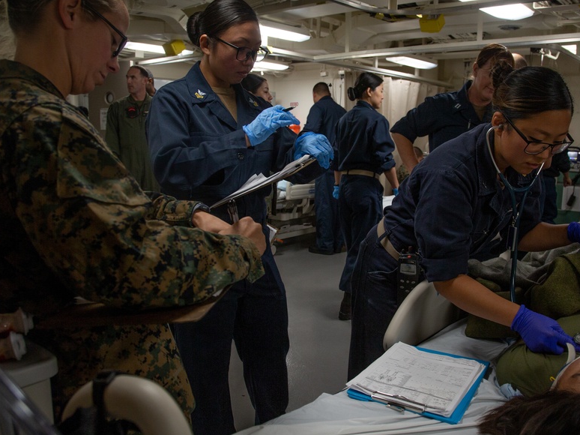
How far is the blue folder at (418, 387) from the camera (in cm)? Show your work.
Opposite edges: (352, 378), (467, 408)
Actual size: about 31.7 cm
Size in pixels = sqrt((467 - 352)^2 + (408 - 378)^2) = 119 px
Focal length: about 480 px
Depth = focal length * actual size / size in pixels = 480 * 31.7 / 119 = 127.9 cm
